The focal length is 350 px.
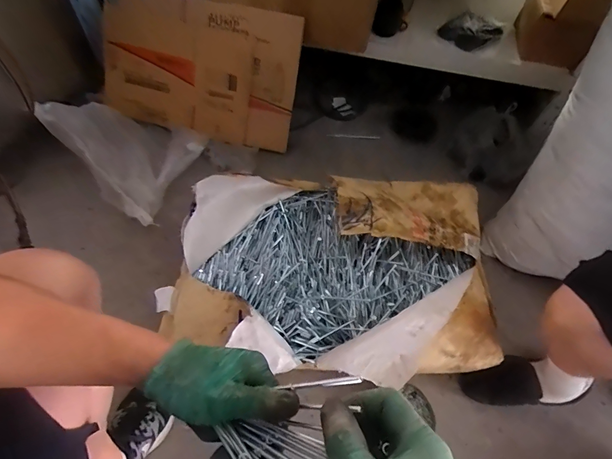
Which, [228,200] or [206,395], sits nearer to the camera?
[206,395]

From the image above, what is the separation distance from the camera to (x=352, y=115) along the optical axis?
1294mm

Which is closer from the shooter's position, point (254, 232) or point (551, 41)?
point (254, 232)

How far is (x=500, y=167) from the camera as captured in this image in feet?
3.723

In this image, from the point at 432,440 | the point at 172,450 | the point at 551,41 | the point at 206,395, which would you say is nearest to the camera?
the point at 432,440

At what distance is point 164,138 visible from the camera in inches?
41.76

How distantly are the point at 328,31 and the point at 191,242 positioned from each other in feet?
2.288

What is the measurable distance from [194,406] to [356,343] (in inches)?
18.43

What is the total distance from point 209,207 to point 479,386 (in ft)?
2.345

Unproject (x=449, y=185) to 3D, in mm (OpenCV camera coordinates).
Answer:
(358, -110, 878)

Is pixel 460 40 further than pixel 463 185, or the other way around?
pixel 460 40

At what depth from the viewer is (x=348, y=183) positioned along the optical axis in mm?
832

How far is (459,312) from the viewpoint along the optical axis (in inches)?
28.51

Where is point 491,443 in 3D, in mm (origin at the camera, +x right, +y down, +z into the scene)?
(390, 451, 741)

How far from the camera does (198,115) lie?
3.512 feet

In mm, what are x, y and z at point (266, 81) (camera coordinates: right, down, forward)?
(-125, -468, 1115)

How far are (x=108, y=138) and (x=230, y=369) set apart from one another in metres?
0.887

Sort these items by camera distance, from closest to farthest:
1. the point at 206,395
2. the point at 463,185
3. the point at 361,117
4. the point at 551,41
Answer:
1. the point at 206,395
2. the point at 463,185
3. the point at 551,41
4. the point at 361,117

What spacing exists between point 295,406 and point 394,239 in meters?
0.572

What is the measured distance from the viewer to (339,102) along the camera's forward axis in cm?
132.5

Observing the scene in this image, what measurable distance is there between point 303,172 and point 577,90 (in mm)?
710

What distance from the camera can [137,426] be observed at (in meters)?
0.652

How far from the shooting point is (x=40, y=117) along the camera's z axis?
3.222 feet
